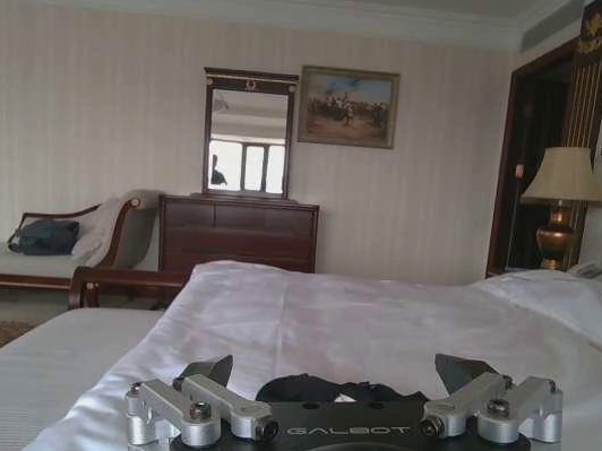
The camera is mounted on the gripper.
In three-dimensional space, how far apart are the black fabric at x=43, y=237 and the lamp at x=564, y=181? My estimate is 337 cm.
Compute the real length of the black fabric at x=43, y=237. Around 50 cm long.
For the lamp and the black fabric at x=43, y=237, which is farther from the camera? I'd go with the black fabric.
